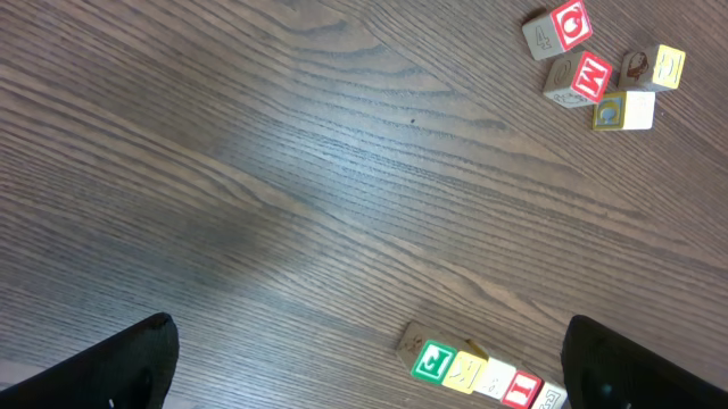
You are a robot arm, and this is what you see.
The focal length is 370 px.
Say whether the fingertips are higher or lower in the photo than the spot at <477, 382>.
higher
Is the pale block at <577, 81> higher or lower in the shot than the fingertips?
higher
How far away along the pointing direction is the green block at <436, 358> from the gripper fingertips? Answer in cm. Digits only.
12.4
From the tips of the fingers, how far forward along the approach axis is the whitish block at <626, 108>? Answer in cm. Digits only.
22.5
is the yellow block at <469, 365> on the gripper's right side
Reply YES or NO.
YES
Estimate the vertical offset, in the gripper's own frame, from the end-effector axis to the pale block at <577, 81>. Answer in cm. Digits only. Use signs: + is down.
-3.5
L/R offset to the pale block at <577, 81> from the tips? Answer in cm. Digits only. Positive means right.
15.8
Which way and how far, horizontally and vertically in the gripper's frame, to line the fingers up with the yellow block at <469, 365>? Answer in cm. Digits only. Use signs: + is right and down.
[7.9, 16.1]
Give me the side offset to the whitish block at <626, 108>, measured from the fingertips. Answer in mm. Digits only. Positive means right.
207
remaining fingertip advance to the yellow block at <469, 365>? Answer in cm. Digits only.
12.8
